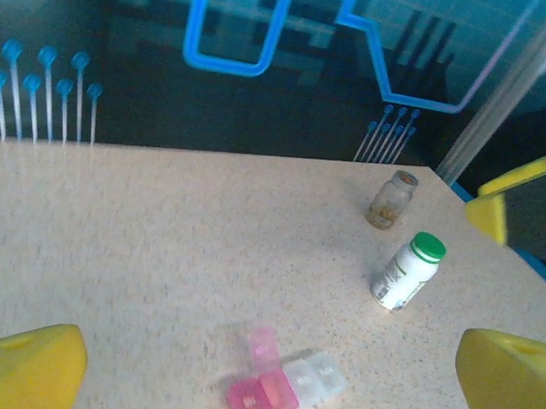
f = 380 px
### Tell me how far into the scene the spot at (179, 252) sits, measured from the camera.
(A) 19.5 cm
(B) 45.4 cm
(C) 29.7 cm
B

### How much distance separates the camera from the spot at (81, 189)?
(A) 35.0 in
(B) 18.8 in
B

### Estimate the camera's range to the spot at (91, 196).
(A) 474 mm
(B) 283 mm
A

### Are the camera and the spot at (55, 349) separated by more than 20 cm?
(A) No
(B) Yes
A

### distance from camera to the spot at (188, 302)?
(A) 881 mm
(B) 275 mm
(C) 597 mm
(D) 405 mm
D

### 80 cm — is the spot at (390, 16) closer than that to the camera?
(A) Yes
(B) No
A

